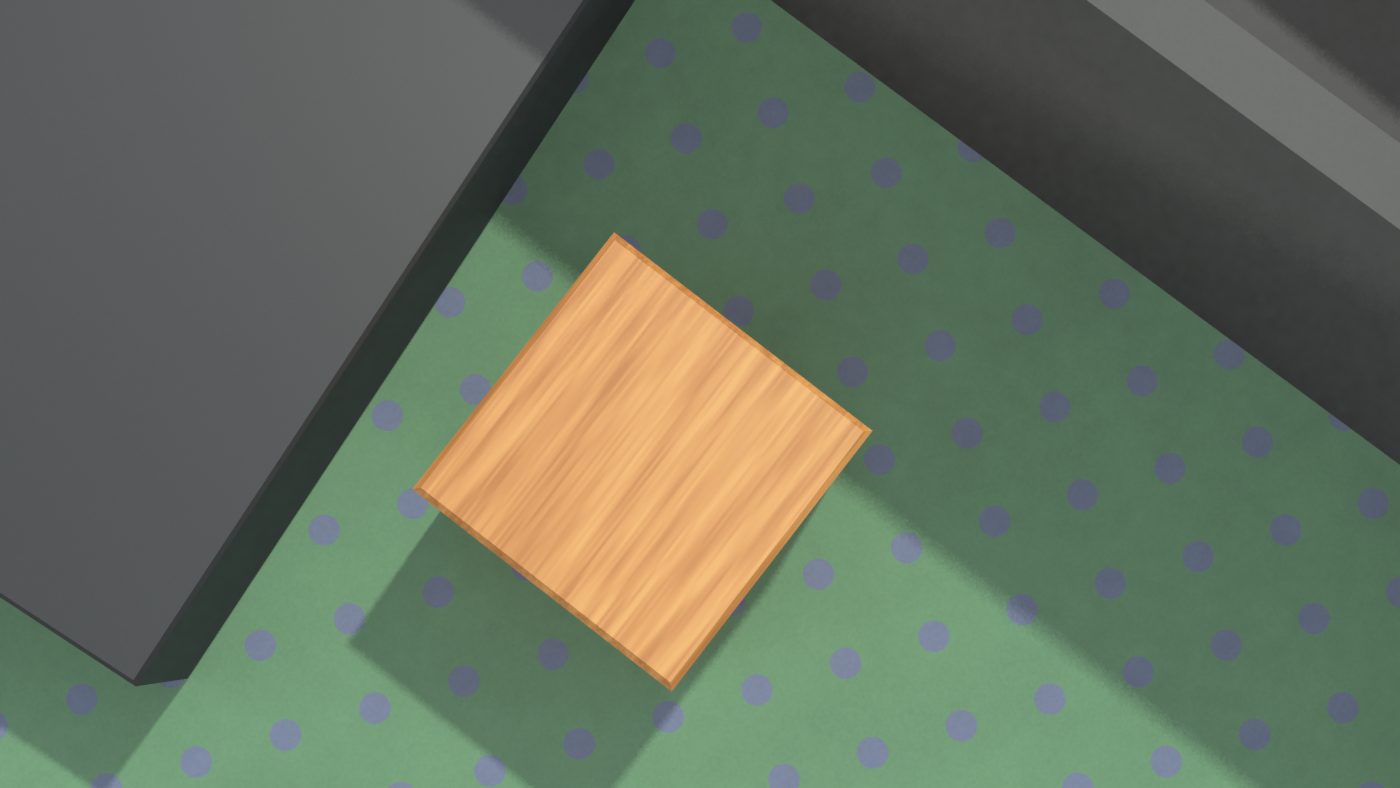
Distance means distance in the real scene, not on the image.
direct distance point (334, 111)–point (1263, 626):
19.9 cm
measured depth of point (334, 111):
41.3 cm
point (174, 360) to the cube @ (642, 461) dist:
8.5 cm
point (156, 286) camera distance:
41.1 cm
point (45, 14) z distance from camera:
41.5 cm
